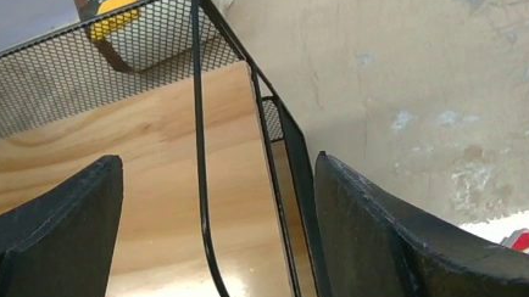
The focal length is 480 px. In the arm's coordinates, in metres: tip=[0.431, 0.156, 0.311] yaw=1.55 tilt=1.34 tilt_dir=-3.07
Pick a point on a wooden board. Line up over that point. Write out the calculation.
Wooden board: pixel (160, 295)
Spot straight below the gripper: (354, 271)
Offset right in the image ~ -0.085 m
Offset up in the image ~ -0.027 m
Image right, in the arm's axes = (cos(yaw), sin(yaw)) = (cos(1.55), sin(1.55)) = (0.021, 1.000)
Image up, in the arm's axes = (-sin(yaw), cos(yaw)) = (-1.000, 0.021)
Move = offset right * image right + offset up * image up = -0.085 * (0.021, 1.000) + (-0.027) * (-1.000, 0.021) = (0.025, -0.086) m
New position = tip + move = (0.431, 0.156) + (0.025, -0.086) = (0.456, 0.070) m
Length of the move = sqrt(0.025**2 + (-0.086)**2) = 0.090 m
Already lined up (within 0.02 m)? 0.090 >= 0.02, so no
